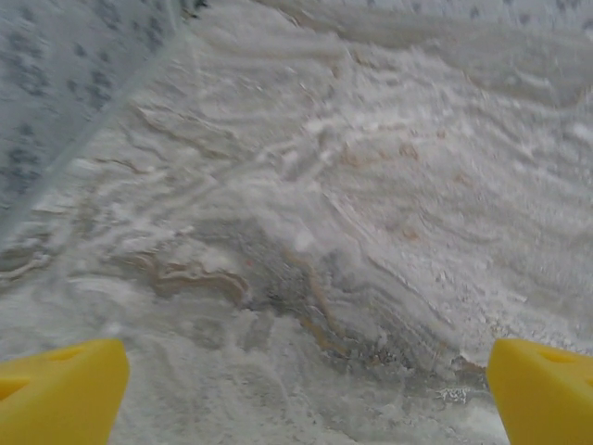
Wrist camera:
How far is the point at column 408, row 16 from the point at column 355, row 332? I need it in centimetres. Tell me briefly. Somewhere around 35.8 centimeters.
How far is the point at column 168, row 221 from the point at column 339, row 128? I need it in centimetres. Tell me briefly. Somewhere around 14.5 centimeters.
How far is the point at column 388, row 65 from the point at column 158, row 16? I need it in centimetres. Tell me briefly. Somewhere around 28.8 centimeters.
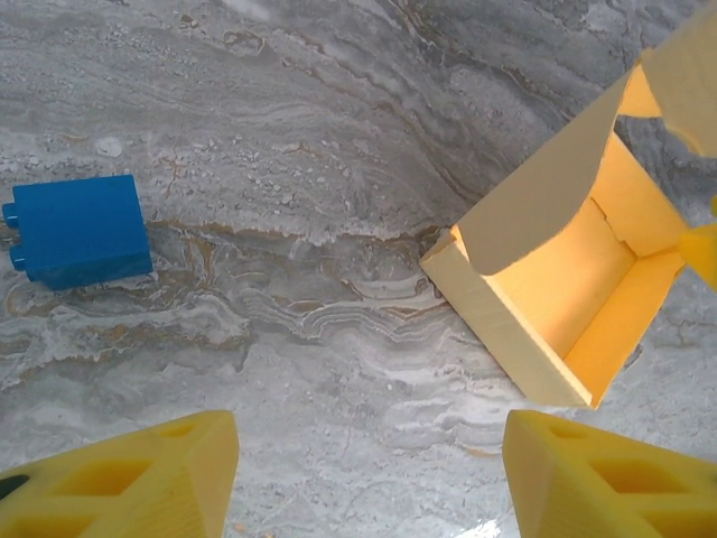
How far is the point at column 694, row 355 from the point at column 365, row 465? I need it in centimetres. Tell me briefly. Somewhere around 25.7 centimeters.
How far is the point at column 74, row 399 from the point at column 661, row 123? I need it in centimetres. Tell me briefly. Somewhere around 45.3 centimeters.
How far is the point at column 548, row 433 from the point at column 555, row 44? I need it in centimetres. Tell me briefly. Somewhere around 36.0 centimeters.
